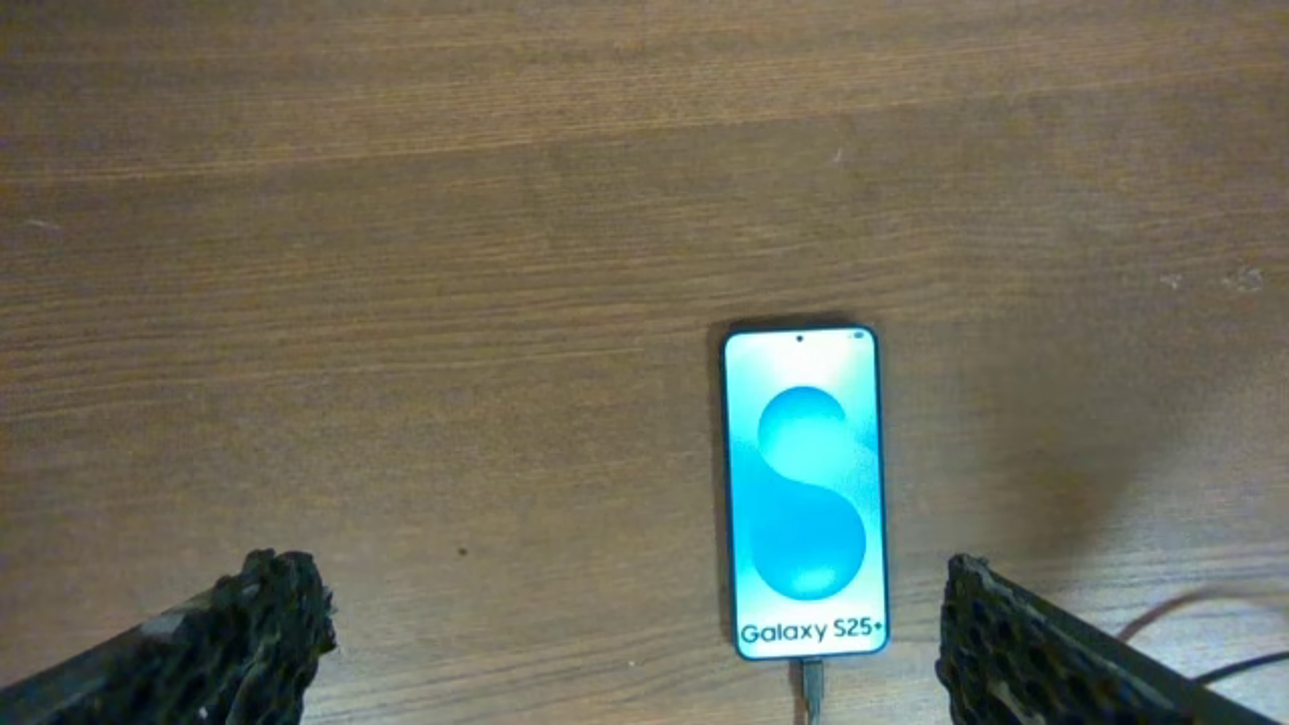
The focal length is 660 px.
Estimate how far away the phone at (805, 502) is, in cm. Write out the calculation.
True span ~ 15.7 cm
Endpoints: (798, 329), (812, 655)
Apparent span = sqrt((812 - 798)**2 + (655 - 329)**2) = 326 px
Depth = focal length * true span / apparent span = 660 * 15.7 / 326 = 31.8 cm
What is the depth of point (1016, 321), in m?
0.33
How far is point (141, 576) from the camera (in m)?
0.31
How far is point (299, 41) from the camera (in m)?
0.31
